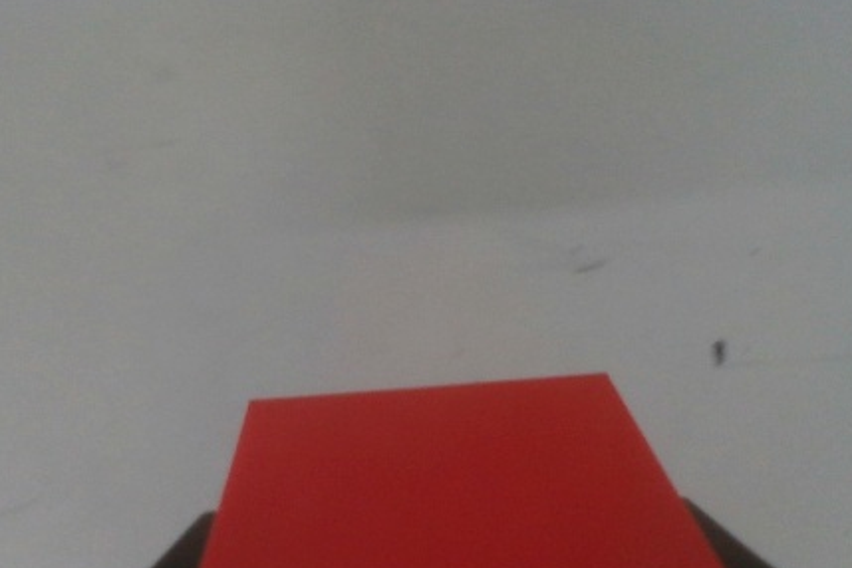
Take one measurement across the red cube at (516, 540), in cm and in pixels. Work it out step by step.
Actual size ~ 5.7 cm
Edges: (209, 540), (706, 540)
Size in pixels = 706 - 209 = 497 px
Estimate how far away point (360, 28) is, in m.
0.176
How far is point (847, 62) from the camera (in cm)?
18.4
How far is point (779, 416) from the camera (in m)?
0.201
